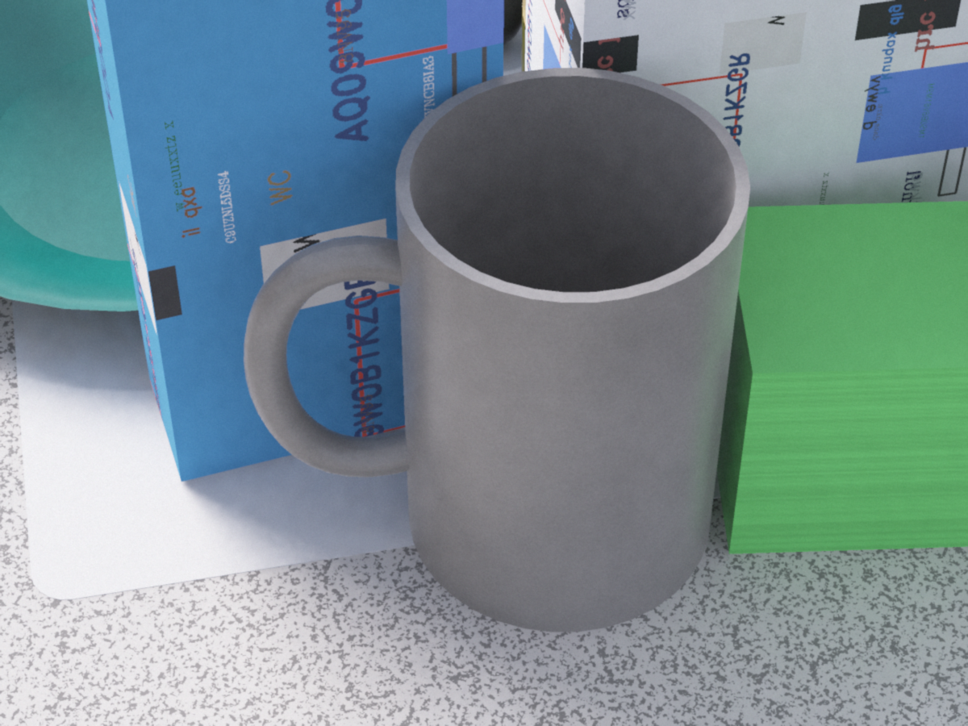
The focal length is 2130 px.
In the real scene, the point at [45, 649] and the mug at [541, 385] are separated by 5.8 inches, point to point.
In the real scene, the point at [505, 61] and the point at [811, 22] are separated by 7.4 inches, point to point.
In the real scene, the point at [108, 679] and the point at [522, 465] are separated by 4.6 inches, point to point.
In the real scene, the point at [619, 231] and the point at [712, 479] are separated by 2.5 inches, point to point.
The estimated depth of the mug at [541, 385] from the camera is 17.9 inches.
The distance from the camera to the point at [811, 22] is 19.6 inches.
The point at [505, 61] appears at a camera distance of 26.4 inches.
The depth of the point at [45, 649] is 20.2 inches.
